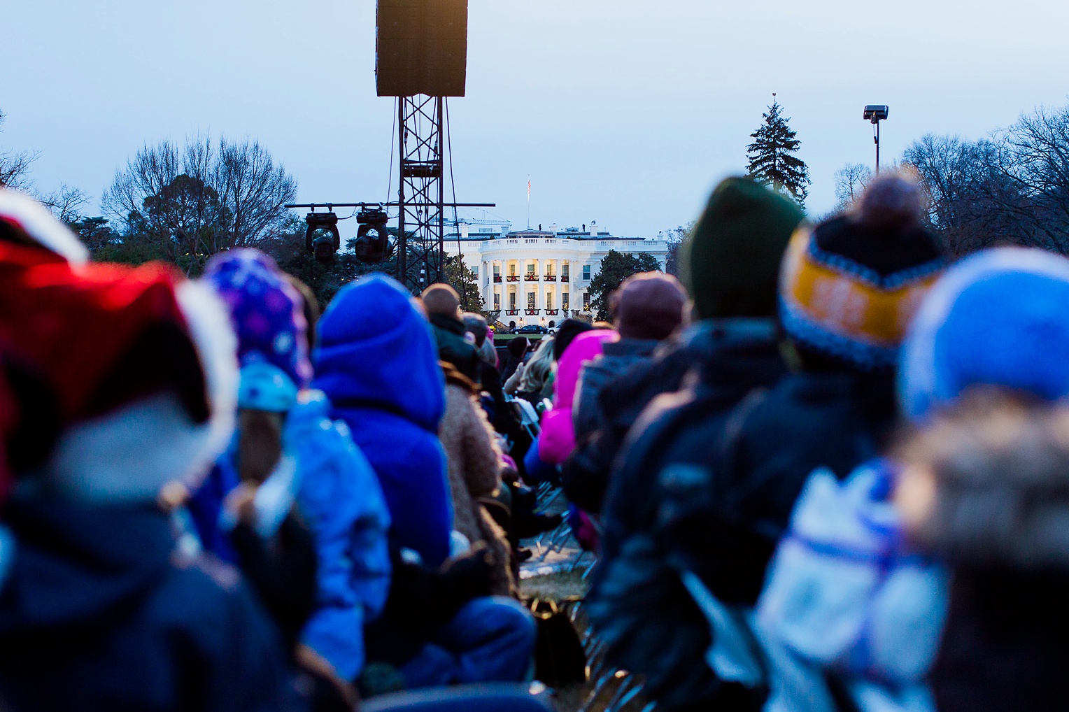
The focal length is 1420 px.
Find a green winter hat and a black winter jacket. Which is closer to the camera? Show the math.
Green winter hat: at (739, 250), depth ≈ 265.3 cm
Black winter jacket: at (716, 508), depth ≈ 232.2 cm
Compare the depths: 232.2 < 265.3
Closer: black winter jacket
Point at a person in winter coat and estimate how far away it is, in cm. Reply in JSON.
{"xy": [694, 457], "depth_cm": 240.2}
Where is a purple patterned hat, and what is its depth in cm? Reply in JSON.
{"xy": [262, 312], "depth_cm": 272.5}
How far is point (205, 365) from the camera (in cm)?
194.9
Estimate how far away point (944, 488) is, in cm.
184.4
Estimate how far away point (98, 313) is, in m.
1.854
